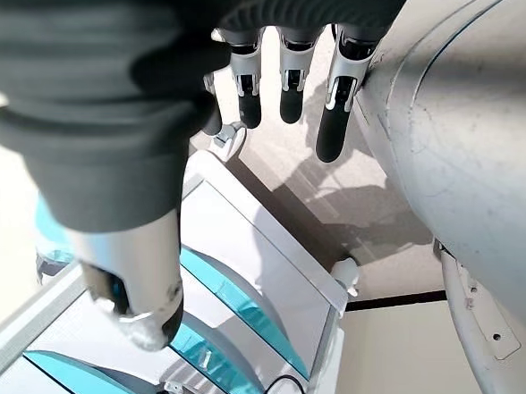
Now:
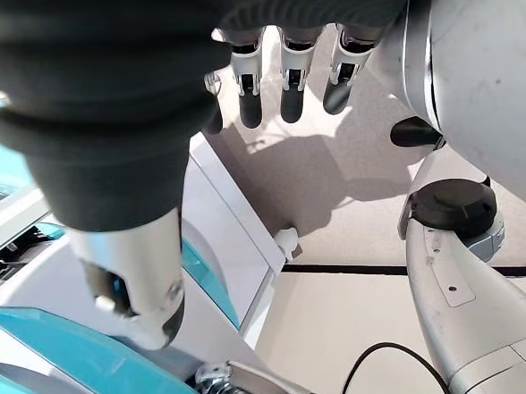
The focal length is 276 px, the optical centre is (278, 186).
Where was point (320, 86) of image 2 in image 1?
hidden
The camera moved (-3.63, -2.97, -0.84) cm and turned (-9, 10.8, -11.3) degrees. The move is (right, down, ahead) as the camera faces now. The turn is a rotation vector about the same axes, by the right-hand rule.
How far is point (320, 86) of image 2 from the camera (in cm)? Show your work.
Match in image 1: hidden, so can't triangulate
Depth by eye ≈ 74.8 cm
